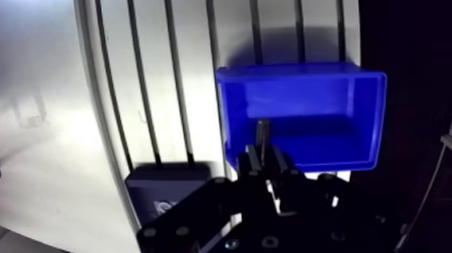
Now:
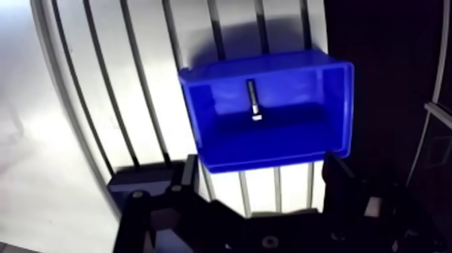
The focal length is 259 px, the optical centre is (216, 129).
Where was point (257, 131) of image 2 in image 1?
[286, 136]
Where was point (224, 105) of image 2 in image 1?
[256, 109]
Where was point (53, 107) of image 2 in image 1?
[80, 96]
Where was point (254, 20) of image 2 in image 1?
[293, 28]
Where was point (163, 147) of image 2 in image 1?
[189, 147]
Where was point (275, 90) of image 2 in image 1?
[307, 99]
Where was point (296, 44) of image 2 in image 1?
[331, 55]
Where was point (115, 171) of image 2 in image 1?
[134, 166]
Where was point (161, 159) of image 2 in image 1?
[185, 159]
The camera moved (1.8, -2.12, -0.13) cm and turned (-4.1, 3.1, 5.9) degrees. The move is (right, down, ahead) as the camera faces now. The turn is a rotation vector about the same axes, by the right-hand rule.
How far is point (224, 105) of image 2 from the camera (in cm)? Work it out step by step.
Match in image 1: (256, 109)
Lens distortion: small
Corrected for the turn = (256, 109) rotated by (4.1, -3.1, -5.9) degrees = (239, 87)
Disparity in y = 87 - 105 = -18 px
Pixels from centre = 87 - 129 = -42 px
Depth = (focal length * move down - pixels from centre * move ahead) / disparity = (259 * (-2.12) - (-42) * (-0.13)) / (-18) = (-549.08 - 5.46) / (-18) = -554.54 / (-18) = 30.8 cm
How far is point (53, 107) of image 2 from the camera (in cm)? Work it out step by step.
Match in image 1: (80, 96)
Lens distortion: too large to triangulate
Depth by eye: about 31.9 cm
